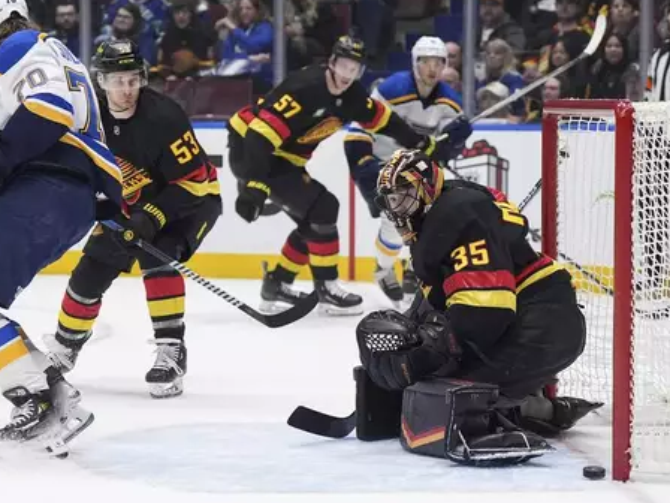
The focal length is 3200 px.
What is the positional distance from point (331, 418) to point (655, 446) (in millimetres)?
1052

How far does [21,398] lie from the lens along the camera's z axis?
297 inches

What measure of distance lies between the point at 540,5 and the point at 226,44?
1668 mm

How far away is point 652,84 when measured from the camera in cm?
1422

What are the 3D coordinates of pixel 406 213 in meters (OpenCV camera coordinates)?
(0.17, -0.09, 7.68)

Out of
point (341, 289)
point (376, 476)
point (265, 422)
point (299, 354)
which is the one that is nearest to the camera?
point (376, 476)

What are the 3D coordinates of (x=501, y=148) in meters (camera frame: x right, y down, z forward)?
(0.81, -0.50, 15.50)

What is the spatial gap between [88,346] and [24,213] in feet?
13.8

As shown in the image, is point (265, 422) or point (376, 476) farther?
point (265, 422)

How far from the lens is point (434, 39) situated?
13.8 m

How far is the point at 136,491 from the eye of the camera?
7074mm

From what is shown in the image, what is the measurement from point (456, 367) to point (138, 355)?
3724 mm

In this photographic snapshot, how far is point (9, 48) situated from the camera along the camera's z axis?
7800 millimetres

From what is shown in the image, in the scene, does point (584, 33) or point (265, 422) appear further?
point (584, 33)

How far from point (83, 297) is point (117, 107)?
0.59 metres

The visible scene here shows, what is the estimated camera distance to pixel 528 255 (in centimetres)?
794

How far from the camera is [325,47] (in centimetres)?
1653

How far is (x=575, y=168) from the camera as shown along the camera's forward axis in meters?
13.0

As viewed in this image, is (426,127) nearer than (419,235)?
No

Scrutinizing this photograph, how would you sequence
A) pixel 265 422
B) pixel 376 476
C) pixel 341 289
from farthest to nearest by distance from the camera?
1. pixel 341 289
2. pixel 265 422
3. pixel 376 476

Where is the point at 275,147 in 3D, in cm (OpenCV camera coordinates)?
(-24, -43, 1314)

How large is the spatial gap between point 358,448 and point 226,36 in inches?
348

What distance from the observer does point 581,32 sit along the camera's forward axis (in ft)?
52.1
